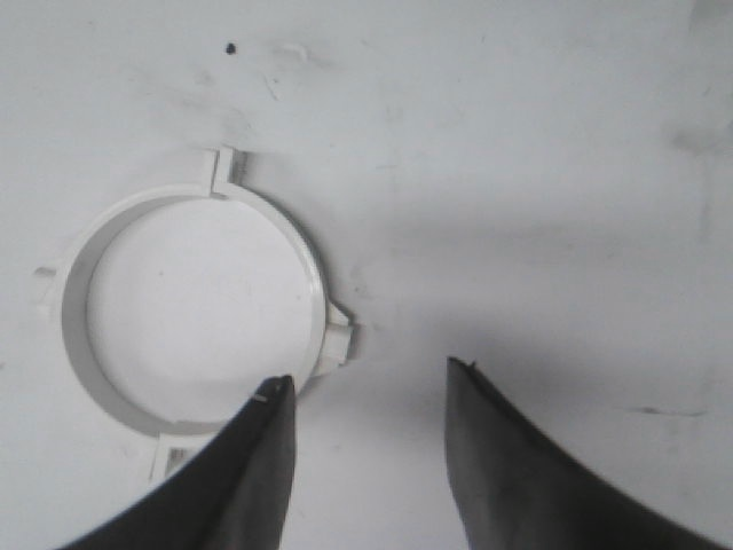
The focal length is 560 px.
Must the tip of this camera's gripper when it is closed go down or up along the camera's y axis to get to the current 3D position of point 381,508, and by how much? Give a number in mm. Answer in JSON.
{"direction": "down", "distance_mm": 84}

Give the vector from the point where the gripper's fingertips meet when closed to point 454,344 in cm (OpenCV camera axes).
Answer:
(4.0, 0.7, 14.8)

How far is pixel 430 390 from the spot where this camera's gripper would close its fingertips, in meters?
0.154

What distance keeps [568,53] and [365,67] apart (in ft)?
0.302

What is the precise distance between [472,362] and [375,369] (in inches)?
1.80

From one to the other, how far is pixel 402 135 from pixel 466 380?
17.5 cm

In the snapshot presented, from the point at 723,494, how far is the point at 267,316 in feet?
0.749

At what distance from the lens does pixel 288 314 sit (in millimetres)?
265

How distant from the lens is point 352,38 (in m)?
0.259

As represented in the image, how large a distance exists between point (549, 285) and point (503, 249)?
2.7cm

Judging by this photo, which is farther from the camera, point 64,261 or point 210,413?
point 210,413

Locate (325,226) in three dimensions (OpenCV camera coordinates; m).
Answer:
(-0.017, -0.017, 0.263)

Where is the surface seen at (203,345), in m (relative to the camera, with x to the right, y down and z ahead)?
(-0.075, 0.039, 0.266)

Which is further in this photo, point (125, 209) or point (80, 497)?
point (80, 497)

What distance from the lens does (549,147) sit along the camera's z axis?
26.0cm

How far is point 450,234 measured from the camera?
263 millimetres

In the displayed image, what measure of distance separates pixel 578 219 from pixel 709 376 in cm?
9.4

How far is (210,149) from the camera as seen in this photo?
0.262 m

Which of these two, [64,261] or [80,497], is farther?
[80,497]

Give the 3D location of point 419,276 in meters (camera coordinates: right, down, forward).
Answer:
(0.027, 0.007, 0.264)

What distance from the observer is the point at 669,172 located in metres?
0.260

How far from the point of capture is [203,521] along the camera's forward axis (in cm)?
6.6

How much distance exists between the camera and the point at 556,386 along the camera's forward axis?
0.264 meters

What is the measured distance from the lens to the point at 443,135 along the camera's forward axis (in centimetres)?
26.1

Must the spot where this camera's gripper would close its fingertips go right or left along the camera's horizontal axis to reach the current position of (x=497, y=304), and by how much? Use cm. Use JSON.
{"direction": "right", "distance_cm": 6.0}
